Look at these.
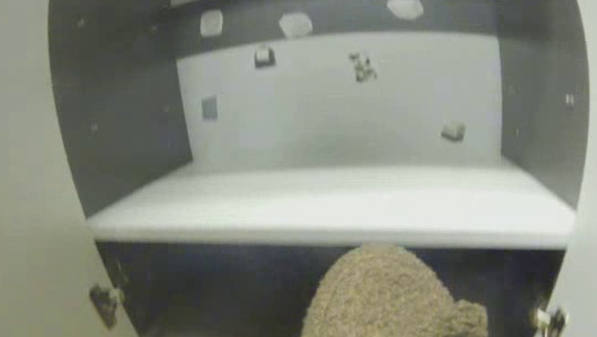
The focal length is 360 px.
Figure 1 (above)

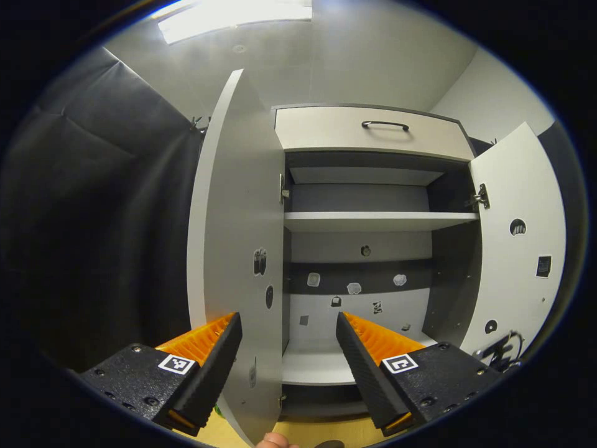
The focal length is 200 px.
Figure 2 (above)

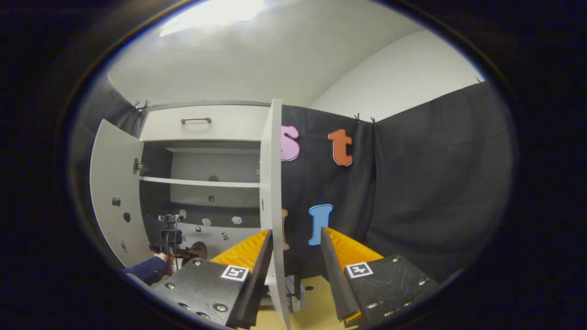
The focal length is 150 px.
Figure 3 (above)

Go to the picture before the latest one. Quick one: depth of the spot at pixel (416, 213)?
I'd estimate 16.4 inches.
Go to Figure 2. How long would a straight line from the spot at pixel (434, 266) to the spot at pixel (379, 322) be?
roughly 14.2 inches
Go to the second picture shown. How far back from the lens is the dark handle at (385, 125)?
Approximately 16.8 inches.
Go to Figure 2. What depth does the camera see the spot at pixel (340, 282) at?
It's roughly 30.8 inches from the lens.
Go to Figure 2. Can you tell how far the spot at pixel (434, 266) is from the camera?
The camera is 27.0 inches from the spot at pixel (434, 266).
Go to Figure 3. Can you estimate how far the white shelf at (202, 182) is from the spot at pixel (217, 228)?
It comes to 14.2 inches.
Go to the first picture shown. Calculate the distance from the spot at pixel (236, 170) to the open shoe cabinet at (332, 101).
Best guess: 7.0 inches.
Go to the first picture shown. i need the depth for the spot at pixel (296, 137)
Its depth is about 21.3 inches.
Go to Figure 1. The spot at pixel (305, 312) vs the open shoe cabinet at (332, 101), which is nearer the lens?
The spot at pixel (305, 312) is nearer.
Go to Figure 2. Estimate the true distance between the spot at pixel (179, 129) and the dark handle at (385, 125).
Looks like 33.0 inches.
